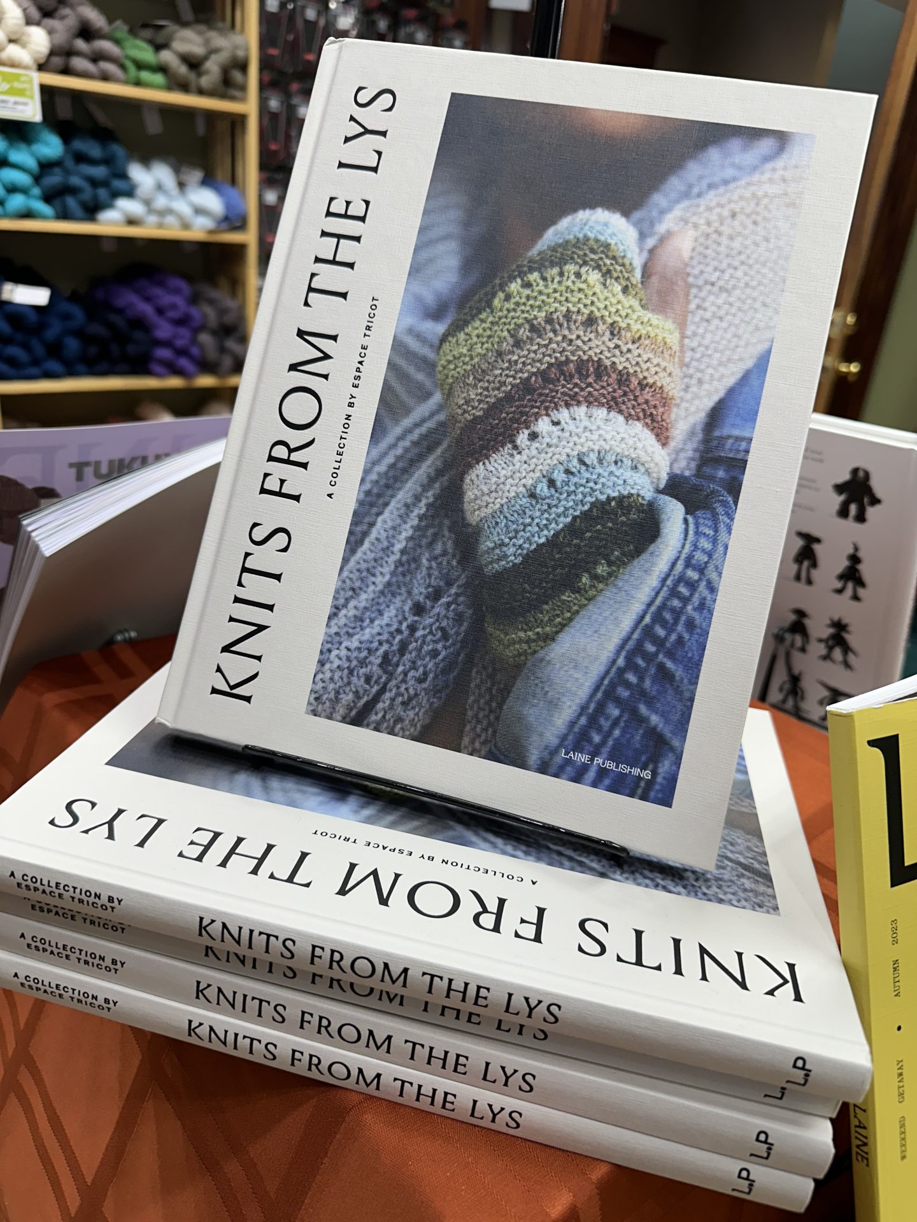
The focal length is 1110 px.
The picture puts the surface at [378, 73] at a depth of 16.8 in.
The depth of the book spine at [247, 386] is 16.9 in.
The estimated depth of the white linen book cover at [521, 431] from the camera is 16.1 in.
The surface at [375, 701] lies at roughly 16.4 in from the camera.
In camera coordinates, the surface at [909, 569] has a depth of 24.4 in.
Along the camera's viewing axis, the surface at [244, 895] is 14.1 in out.
